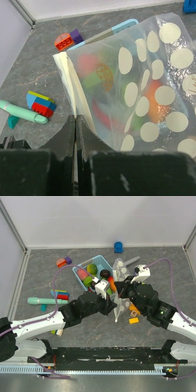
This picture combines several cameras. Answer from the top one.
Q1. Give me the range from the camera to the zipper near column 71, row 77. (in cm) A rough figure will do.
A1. about 14 cm

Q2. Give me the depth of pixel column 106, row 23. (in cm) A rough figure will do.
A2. about 62 cm

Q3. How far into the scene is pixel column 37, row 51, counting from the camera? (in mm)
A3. about 692 mm

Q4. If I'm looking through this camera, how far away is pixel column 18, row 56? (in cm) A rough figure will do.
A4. about 73 cm

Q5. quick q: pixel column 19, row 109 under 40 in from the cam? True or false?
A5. true

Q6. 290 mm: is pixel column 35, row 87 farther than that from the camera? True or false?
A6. true

